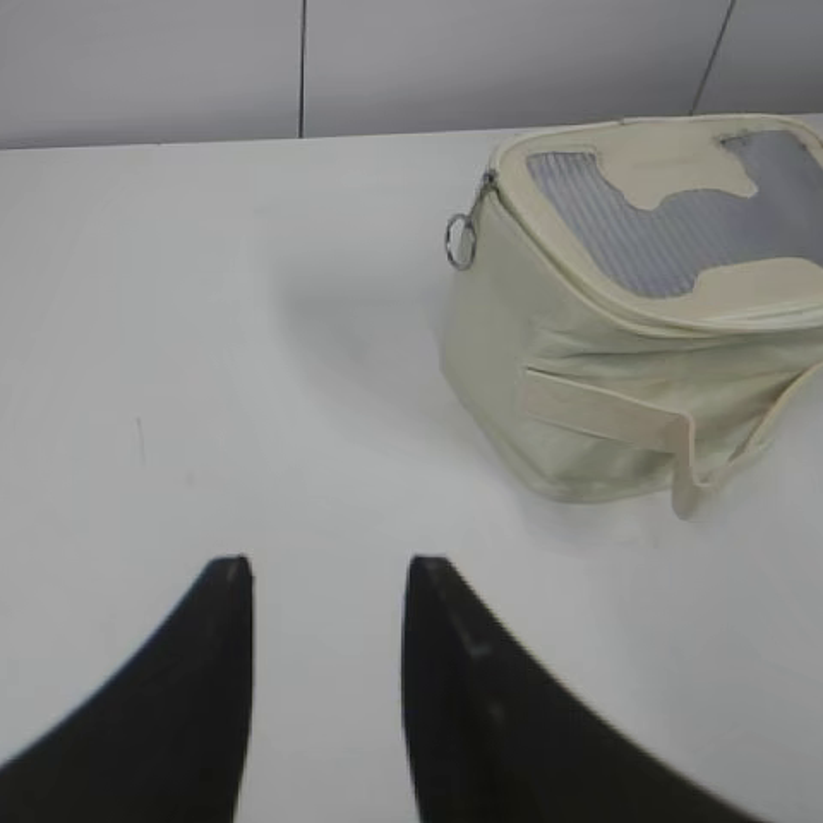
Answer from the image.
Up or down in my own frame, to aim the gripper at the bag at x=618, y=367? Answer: down
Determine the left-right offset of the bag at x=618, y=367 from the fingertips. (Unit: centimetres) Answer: 13.2 to the right
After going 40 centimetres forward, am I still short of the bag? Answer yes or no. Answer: no
